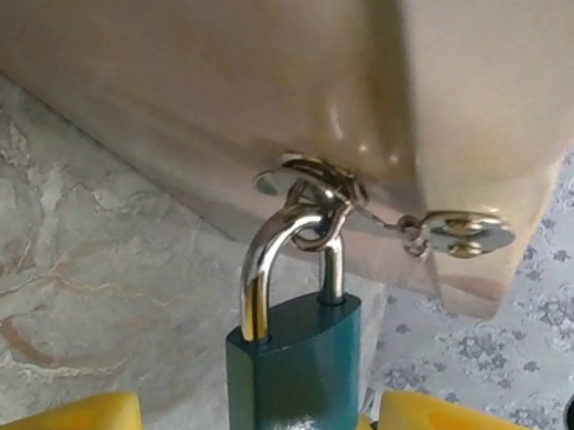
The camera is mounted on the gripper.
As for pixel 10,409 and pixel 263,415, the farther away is pixel 10,409.
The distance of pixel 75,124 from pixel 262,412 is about 2.6 inches.
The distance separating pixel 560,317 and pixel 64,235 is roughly 23.0 inches.
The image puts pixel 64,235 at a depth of 4.9 inches.
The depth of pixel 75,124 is 4.6 inches.
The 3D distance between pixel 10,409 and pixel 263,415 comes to 2.4 inches.
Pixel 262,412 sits 3.7 inches from the camera.
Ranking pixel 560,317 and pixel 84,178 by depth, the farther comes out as pixel 560,317.
